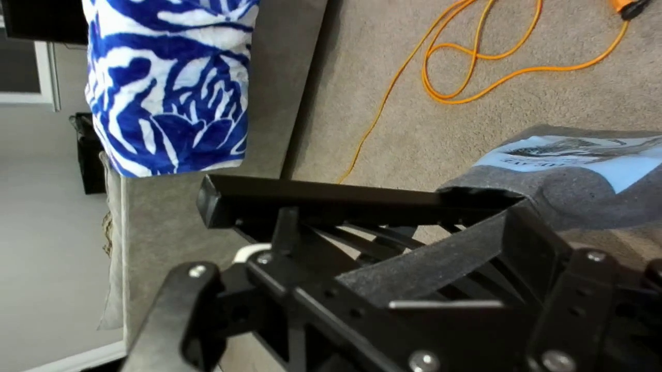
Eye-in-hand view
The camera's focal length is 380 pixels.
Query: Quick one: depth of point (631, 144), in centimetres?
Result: 44.1 cm
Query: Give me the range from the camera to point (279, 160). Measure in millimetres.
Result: 1713 mm
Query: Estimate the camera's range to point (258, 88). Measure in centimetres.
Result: 138.0 cm
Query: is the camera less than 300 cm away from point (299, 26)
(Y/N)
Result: Y
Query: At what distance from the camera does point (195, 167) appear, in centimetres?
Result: 123.2 cm
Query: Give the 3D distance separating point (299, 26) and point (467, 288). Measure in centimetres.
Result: 128.5 cm
